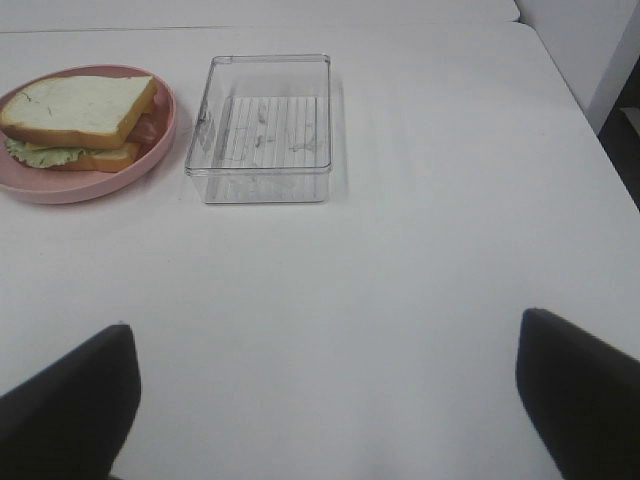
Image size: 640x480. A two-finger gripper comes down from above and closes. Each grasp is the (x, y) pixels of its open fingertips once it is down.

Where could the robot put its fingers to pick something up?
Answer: [[192, 126], [223, 126]]

